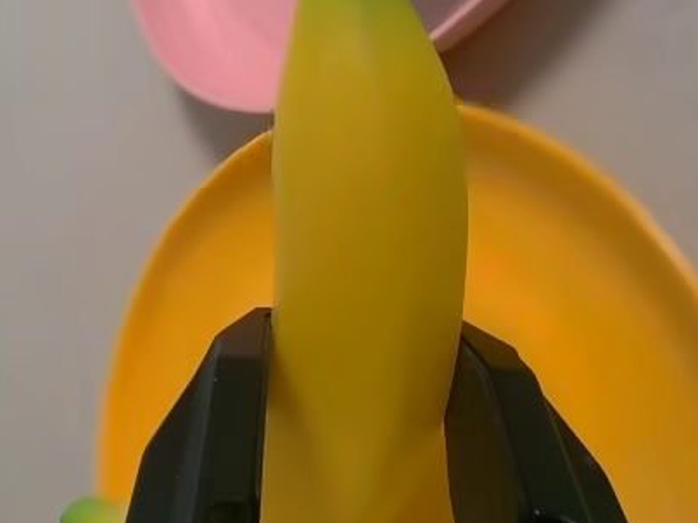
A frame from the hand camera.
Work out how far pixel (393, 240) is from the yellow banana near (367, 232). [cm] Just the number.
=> 0.4
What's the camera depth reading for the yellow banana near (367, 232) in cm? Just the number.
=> 10.1
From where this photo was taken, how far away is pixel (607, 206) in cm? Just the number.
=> 13.2
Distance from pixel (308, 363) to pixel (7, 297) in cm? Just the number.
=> 26.2
